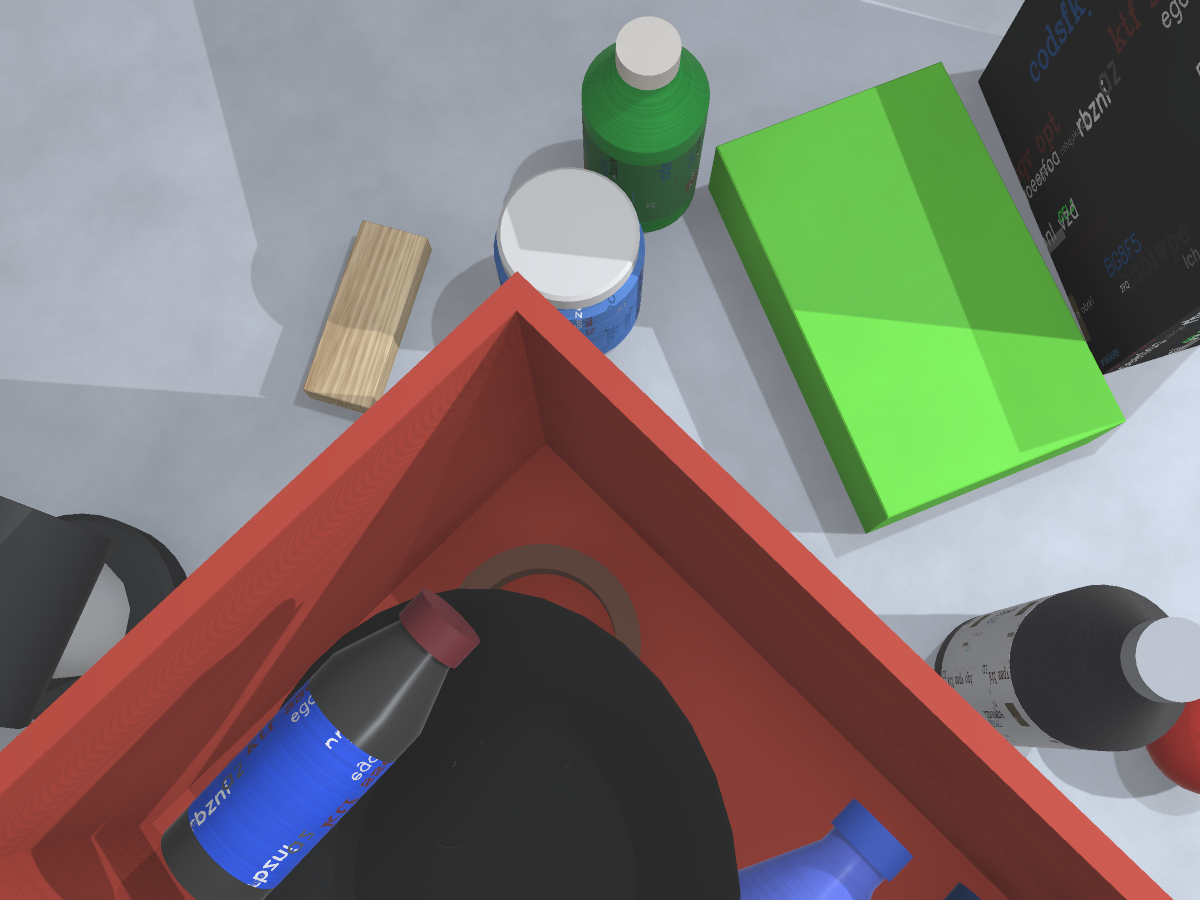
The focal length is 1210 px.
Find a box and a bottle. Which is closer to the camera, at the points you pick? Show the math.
Box: pixel (908, 297), depth ≈ 61.9 cm
Bottle: pixel (316, 756), depth ≈ 44.0 cm
Depths: 44.0 < 61.9
Answer: bottle
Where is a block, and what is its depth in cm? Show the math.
Pixel: (368, 317)
Opposite edges: (338, 405), (397, 230)
Span in the image = √((397 - 338)² + (405 - 230)²) = 185 px
True span ≈ 10.3 cm
Depth = focal length × true span / span in the image = 1210 × 10.3 / 185 = 67.4 cm
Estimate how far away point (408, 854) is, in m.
0.486
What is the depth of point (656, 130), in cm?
58.0
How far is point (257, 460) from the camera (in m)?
0.656
